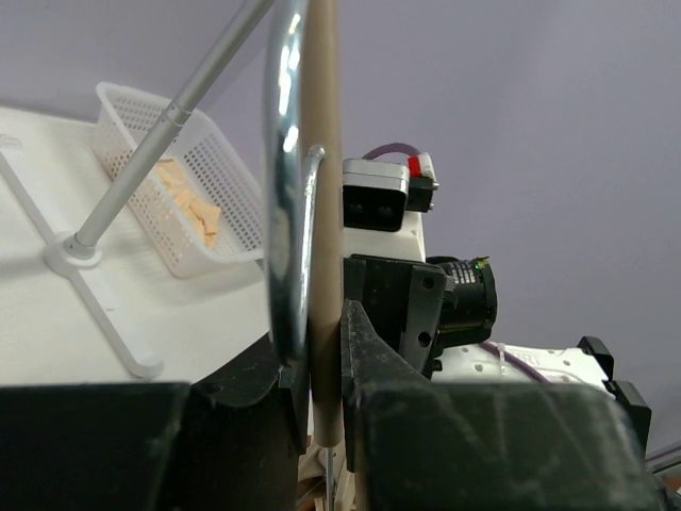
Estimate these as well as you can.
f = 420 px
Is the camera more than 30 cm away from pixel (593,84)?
Yep
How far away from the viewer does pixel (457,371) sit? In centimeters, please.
36.8 cm
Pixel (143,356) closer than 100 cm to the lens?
Yep
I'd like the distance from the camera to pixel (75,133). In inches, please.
26.5 in
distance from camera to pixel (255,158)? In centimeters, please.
88.7 cm
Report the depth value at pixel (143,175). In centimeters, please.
45.5 cm
